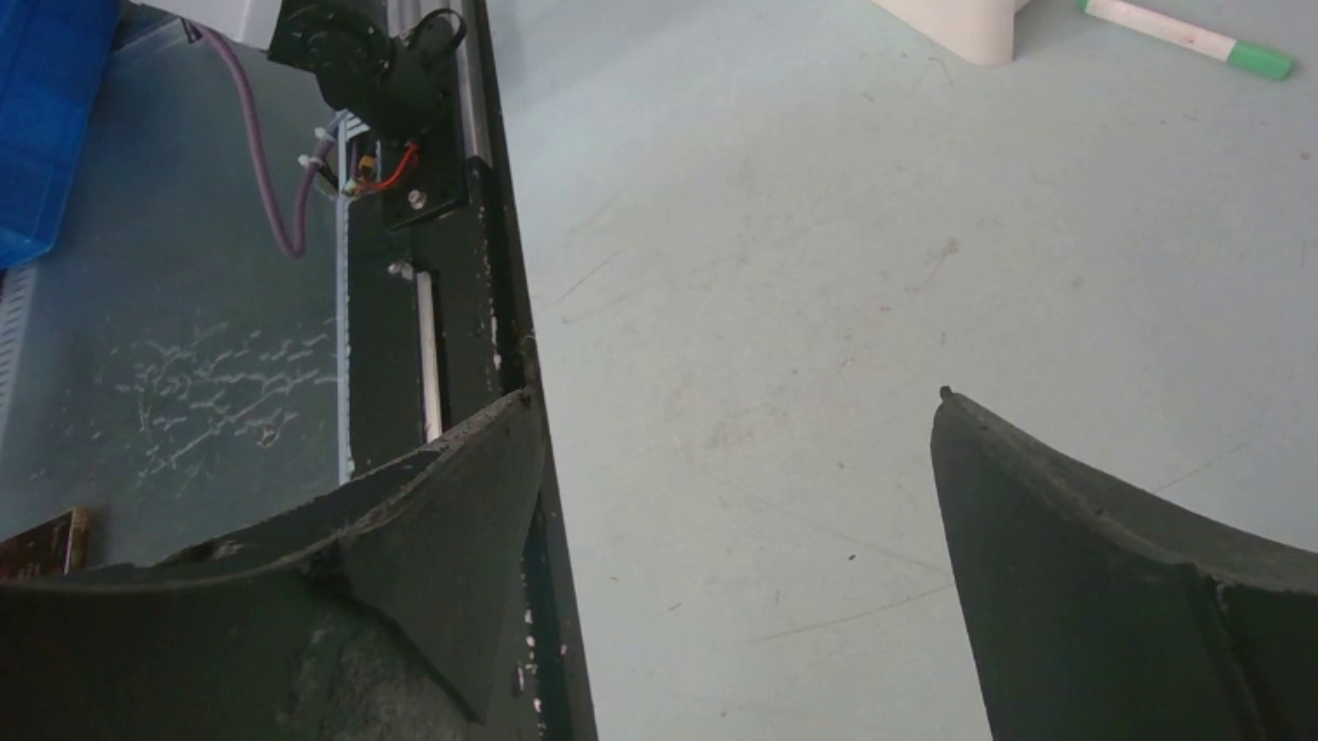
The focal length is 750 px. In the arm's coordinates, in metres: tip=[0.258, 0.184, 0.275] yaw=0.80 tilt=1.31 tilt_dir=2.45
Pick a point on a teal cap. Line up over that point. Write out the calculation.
Teal cap: at (1256, 58)
Where the gripper would land: (885, 555)
Error right in the image ~ 0.225 m
Error up in the image ~ 0.256 m
Image right, in the arm's axes = (cos(yaw), sin(yaw)) = (cos(0.80), sin(0.80)) = (0.697, 0.717)
Image up, in the arm's axes = (-sin(yaw), cos(yaw)) = (-0.717, 0.697)
Move = error right * image right + error up * image up = 0.225 * (0.697, 0.717) + 0.256 * (-0.717, 0.697) = (-0.027, 0.340) m
New position = tip + move = (0.258, 0.184) + (-0.027, 0.340) = (0.231, 0.524) m
Distance to move = sqrt((-0.027)**2 + 0.340**2) = 0.341 m
Already lined up (within 0.02 m)? 0.341 >= 0.02, so no
